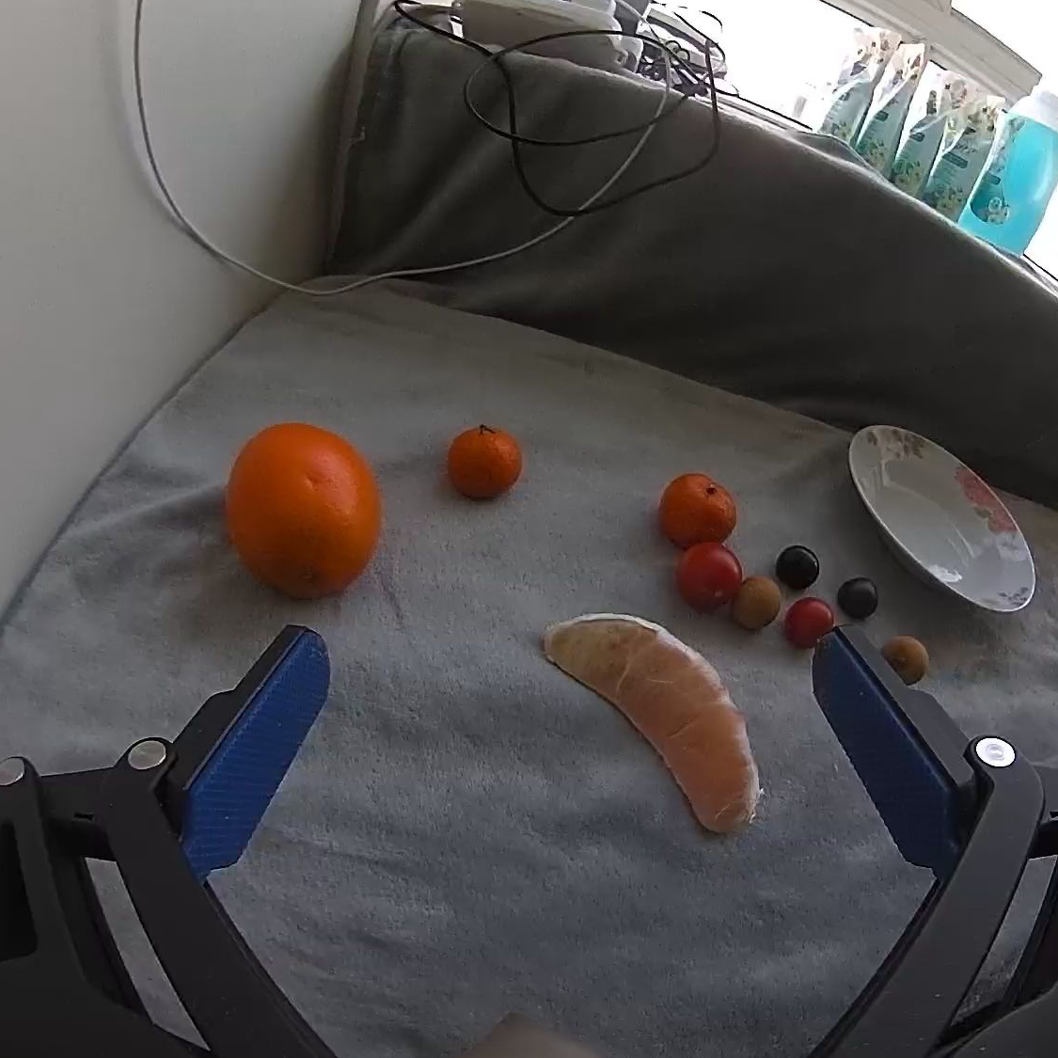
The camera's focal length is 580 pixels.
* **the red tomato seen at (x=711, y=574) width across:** 3 centimetres
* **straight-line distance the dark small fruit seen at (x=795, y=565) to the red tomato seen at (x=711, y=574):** 6 centimetres
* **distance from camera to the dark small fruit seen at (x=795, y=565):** 29 centimetres
